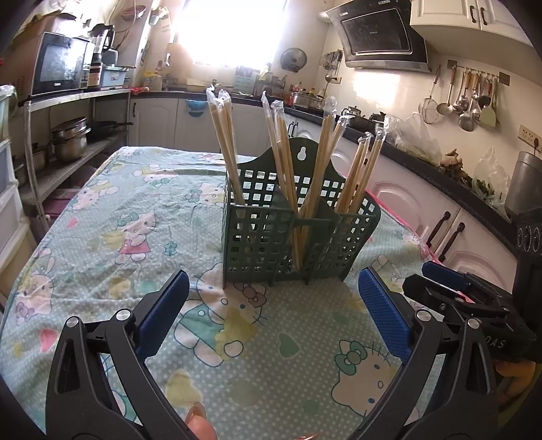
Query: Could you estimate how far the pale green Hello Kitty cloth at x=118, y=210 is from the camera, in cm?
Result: 28.1 cm.
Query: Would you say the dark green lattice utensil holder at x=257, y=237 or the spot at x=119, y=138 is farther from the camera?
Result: The spot at x=119, y=138.
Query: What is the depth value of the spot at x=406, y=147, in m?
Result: 0.564 m.
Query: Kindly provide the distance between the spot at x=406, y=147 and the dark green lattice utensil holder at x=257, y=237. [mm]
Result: 643 mm.
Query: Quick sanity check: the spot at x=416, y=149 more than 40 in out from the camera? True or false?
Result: False.
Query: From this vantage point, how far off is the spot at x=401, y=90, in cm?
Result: 100.2 cm.
